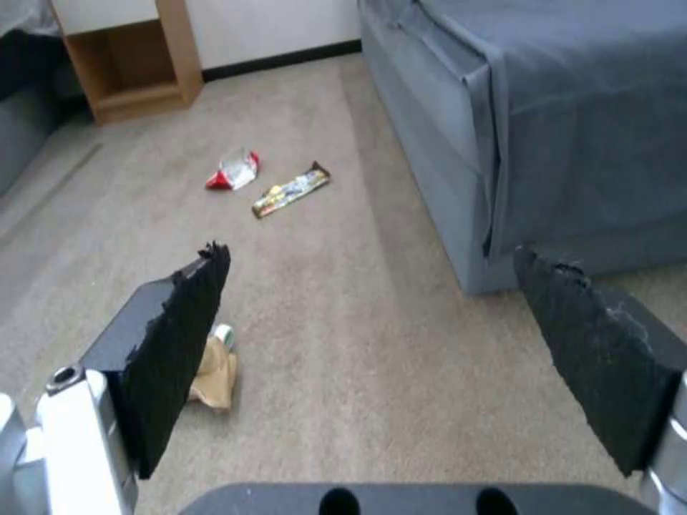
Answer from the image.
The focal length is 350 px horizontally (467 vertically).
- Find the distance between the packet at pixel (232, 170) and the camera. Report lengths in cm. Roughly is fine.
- 97 cm.
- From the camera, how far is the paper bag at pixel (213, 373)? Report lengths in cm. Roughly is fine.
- 49 cm.
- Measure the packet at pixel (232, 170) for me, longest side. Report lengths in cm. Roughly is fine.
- 16 cm.
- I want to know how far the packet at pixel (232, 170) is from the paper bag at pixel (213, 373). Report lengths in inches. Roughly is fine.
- 23 in.
